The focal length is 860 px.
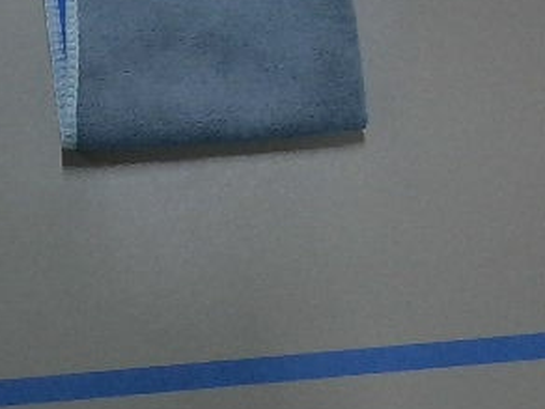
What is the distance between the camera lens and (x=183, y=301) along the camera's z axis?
13.16 inches

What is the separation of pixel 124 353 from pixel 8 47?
0.456ft

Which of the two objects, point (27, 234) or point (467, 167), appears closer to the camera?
point (27, 234)

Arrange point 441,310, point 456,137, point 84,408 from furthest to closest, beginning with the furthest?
point 456,137 > point 441,310 > point 84,408

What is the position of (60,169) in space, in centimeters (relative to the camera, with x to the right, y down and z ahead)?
(-8.6, -1.5, 34.3)

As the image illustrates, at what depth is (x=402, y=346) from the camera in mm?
341

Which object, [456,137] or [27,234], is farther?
[456,137]

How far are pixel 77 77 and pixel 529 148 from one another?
7.37 inches

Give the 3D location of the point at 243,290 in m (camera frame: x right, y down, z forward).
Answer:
(-0.011, 0.034, 0.339)

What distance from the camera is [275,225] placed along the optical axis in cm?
34.9

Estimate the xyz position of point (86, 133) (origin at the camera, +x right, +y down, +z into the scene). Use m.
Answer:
(-0.073, -0.028, 0.334)

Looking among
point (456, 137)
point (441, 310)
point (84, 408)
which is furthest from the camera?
point (456, 137)

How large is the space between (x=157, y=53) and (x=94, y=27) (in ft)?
0.09

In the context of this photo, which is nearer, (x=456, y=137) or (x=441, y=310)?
(x=441, y=310)

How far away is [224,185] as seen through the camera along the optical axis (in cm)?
35.1

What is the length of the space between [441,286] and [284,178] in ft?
0.24

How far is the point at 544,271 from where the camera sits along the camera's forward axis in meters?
0.36

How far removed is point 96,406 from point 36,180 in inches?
3.68

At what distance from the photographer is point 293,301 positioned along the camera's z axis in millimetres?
340

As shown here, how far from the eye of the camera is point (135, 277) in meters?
0.33

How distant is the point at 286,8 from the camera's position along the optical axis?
36.5 cm

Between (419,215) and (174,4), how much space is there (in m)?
0.13

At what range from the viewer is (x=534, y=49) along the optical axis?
389mm
